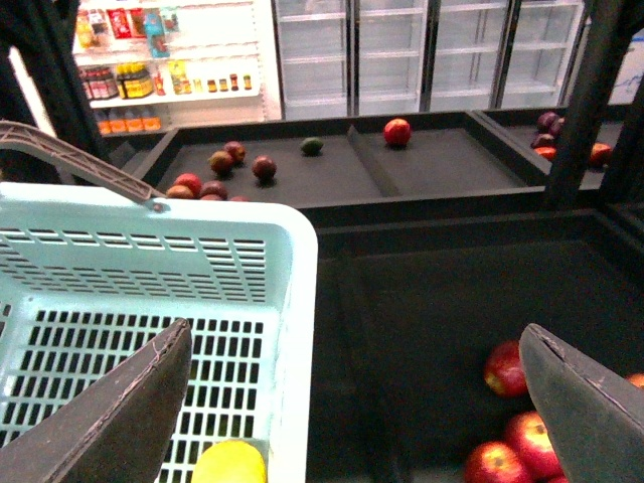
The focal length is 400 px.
### Estimate the distance from the camera to the surface at <58, 278>.
a: 9.9 in
b: 28.3 in
c: 16.8 in
d: 5.9 in
c: 16.8 in

### Can you estimate how far the surface at <55, 319> is from the surface at <58, 278>?
a: 0.8 in
b: 1.6 in
c: 2.2 in
d: 1.1 in
c: 2.2 in

### Depth of the surface at <217, 166> minus depth of the surface at <209, 388>?
a: 83.1 in
b: 44.9 in
c: 24.3 in
c: 24.3 in

### Is the surface at <55, 319> farther from the camera than the surface at <41, 211>, or is it the other way around?
a: the surface at <41, 211>
b: the surface at <55, 319>
b: the surface at <55, 319>

### Which of the surface at <46, 230> and the surface at <198, 354> is at the front, depth-wise?
a: the surface at <198, 354>
b: the surface at <46, 230>
b: the surface at <46, 230>

